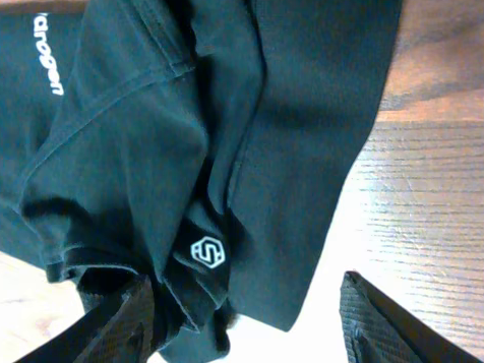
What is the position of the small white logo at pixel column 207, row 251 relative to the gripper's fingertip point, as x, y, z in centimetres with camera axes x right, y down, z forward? -2.0, 0.6, 9.0
